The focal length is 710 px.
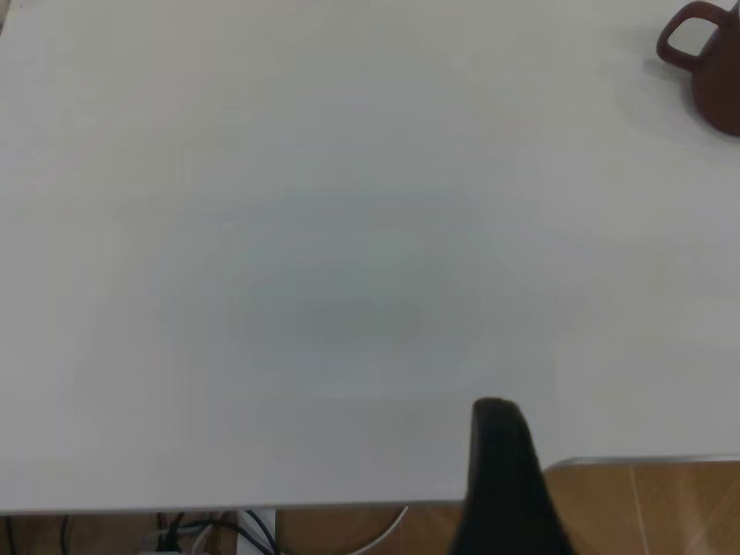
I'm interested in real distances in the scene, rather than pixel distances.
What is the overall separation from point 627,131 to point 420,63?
179mm

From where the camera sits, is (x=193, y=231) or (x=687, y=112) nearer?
(x=193, y=231)

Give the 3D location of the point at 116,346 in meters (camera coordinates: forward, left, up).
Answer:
(0.495, 0.182, -0.042)

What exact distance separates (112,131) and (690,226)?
0.456 m

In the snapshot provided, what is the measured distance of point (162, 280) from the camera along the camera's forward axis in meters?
0.517

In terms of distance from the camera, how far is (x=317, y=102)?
0.586 m

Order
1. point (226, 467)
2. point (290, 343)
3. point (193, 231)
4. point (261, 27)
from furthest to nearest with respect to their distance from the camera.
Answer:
point (261, 27), point (193, 231), point (290, 343), point (226, 467)

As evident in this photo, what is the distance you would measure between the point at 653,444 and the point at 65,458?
383 mm

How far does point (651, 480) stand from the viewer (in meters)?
1.413

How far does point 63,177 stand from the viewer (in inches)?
21.80

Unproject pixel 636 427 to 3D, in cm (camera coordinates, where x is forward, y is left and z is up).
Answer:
(47.3, -17.1, -9.4)

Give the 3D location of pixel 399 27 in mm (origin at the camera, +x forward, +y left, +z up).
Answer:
(621, -19, 226)

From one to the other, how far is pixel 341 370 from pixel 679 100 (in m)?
0.359

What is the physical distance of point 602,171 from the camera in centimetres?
55.7

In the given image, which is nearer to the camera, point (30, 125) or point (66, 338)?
point (66, 338)

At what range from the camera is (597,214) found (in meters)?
0.541

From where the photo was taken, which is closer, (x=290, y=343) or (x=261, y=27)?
(x=290, y=343)

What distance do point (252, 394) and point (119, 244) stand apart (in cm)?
15.7

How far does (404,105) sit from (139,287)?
255 mm

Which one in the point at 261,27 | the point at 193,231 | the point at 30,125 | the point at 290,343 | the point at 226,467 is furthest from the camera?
the point at 261,27

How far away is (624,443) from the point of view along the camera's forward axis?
0.468 m

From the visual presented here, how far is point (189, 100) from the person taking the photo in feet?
1.922

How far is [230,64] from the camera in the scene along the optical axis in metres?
0.602
